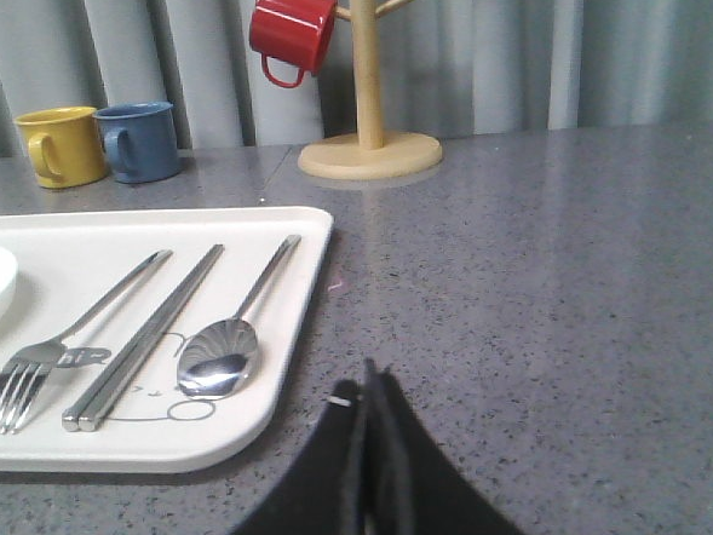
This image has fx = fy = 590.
Tell me the distance between the red mug at [291, 28] and the wooden stand at [369, 147]. Give it in m. Reply in plain English.
Answer: Looks like 0.136 metres.
How much distance lies between pixel [362, 190] and pixel [544, 41], point to point, in m? Reply in plain English.
Answer: I get 0.293 metres.
How far is the wooden stand at [369, 147] from where the picture was taken, in m? Reply in plain English.
Answer: Roughly 0.607 metres from the viewpoint.
